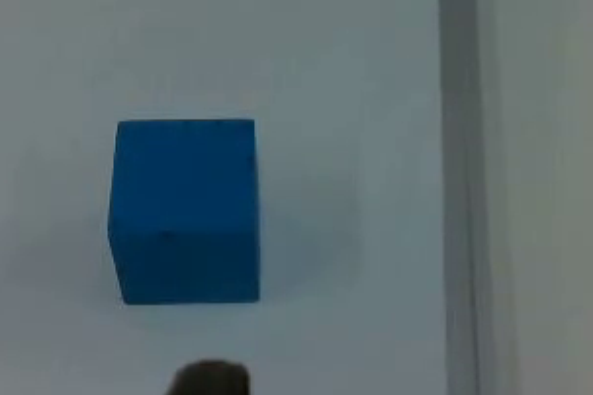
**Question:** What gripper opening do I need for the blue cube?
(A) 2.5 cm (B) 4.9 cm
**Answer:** B

